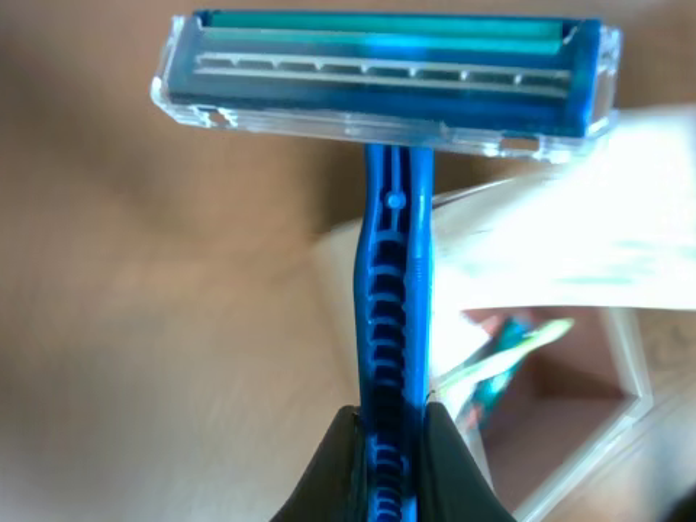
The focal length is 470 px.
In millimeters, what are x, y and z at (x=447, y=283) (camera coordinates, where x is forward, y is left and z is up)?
(232, -50, -11)

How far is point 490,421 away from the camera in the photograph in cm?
37.6

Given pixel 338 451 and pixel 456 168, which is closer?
pixel 338 451

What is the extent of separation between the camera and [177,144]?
0.932ft

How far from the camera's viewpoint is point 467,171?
1.293 feet

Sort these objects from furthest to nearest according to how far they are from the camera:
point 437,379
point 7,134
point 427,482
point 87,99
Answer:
point 437,379 → point 87,99 → point 7,134 → point 427,482

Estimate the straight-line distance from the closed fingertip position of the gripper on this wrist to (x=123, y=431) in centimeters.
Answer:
20.0

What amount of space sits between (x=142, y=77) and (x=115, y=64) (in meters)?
0.015

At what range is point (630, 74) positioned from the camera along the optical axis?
2.091 feet

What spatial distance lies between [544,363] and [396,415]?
0.375m

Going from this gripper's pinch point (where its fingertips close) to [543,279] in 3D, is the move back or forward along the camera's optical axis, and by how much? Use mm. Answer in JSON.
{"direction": "forward", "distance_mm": 105}

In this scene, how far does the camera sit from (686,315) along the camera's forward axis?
24.43 inches

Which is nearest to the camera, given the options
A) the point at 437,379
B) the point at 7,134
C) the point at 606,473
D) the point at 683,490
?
the point at 7,134

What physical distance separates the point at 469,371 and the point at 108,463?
0.747 ft

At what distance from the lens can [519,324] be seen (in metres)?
0.377

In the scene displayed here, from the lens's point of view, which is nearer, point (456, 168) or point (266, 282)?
point (266, 282)

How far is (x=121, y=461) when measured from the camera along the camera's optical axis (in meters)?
0.243

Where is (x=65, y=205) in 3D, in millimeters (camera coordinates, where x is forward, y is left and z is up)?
(249, 143, 29)

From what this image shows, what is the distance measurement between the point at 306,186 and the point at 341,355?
118 millimetres

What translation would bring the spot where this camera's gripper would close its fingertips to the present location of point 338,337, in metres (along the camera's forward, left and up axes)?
(0.225, 0.011, -0.018)

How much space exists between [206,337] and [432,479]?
232mm

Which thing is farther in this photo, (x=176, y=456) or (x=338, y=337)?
(x=338, y=337)

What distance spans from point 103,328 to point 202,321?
50 mm

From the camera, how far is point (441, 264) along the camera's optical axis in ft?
0.749

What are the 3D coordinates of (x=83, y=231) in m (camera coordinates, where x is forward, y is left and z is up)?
(0.251, 0.136, 0.015)

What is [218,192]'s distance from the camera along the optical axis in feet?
0.961

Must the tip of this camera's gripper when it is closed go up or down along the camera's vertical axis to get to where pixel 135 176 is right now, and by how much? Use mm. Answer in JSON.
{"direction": "up", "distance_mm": 81}
